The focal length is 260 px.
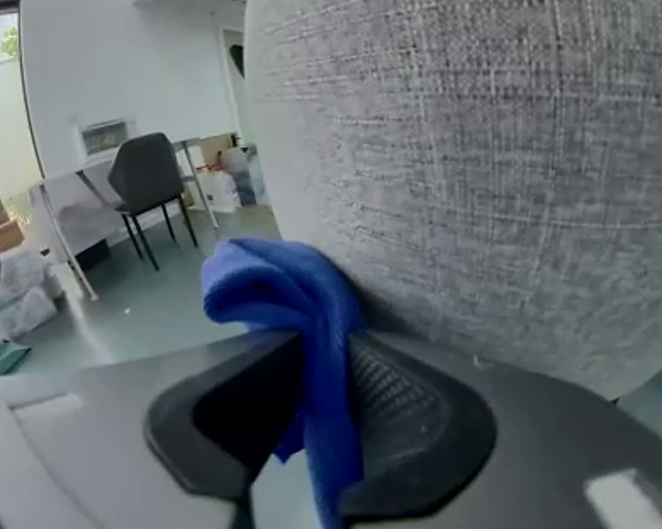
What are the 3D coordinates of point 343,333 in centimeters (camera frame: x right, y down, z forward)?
(0.5, 2.9, 10.8)

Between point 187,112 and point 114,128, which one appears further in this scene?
point 187,112

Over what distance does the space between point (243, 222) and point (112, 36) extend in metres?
2.36

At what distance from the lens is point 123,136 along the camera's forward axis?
1.36 m

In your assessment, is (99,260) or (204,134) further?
(204,134)

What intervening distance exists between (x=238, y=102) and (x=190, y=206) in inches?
63.95

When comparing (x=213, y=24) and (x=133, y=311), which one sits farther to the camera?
(x=213, y=24)

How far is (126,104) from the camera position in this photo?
1803 millimetres

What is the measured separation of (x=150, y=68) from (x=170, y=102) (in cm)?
44.2

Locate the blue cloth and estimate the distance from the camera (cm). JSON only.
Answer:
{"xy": [296, 319], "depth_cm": 11.1}

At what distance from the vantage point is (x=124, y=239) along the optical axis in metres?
2.04

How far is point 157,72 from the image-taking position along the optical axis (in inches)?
75.18

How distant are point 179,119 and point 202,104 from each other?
0.39 m

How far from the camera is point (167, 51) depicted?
1887 millimetres

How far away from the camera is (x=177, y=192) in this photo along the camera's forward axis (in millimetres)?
1457

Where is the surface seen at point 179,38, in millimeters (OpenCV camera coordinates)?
(-1781, -2479, 1913)

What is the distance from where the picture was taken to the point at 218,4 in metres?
2.04

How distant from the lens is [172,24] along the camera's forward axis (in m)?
1.77
